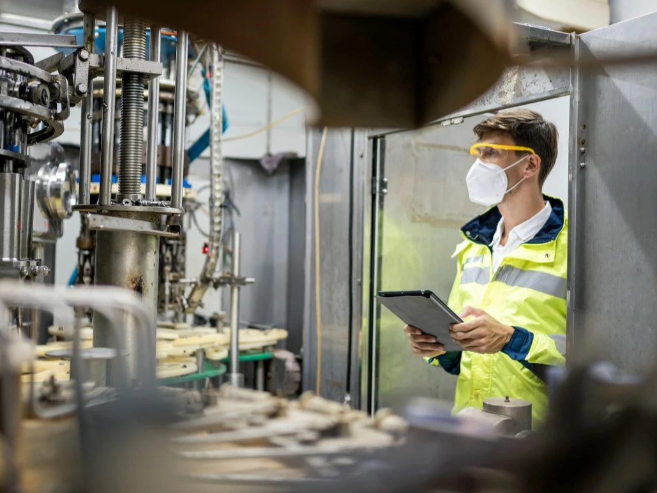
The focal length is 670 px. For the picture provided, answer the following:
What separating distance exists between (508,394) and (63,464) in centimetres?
164

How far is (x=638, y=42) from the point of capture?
178 cm

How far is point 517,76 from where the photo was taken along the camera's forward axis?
201 centimetres

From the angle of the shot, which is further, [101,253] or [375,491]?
[101,253]

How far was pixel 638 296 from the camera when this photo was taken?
174 centimetres

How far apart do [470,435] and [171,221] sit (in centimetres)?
119

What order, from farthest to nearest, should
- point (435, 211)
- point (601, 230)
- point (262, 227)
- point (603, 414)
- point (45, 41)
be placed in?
point (262, 227) > point (435, 211) > point (601, 230) > point (45, 41) > point (603, 414)

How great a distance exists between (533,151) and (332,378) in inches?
50.5

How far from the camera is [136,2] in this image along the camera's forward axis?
63cm

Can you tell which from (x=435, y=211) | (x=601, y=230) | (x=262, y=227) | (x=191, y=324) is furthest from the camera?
(x=262, y=227)

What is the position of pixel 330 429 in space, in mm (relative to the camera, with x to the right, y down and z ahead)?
(2, 207, 757)

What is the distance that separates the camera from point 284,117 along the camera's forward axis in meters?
4.61

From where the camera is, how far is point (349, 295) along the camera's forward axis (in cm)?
280

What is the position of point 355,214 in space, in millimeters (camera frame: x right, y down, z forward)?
(114, -131, 2784)

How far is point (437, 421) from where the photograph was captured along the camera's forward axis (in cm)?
71

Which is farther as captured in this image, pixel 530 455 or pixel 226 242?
pixel 226 242

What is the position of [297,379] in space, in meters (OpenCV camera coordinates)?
(-0.16, 0.68, 3.45)

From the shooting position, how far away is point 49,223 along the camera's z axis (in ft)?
8.87

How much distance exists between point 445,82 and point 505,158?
1.53 m

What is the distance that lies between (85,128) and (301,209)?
2996mm

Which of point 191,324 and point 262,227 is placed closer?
point 191,324

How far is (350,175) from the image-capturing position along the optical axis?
280 cm

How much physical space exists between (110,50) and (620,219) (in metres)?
1.36
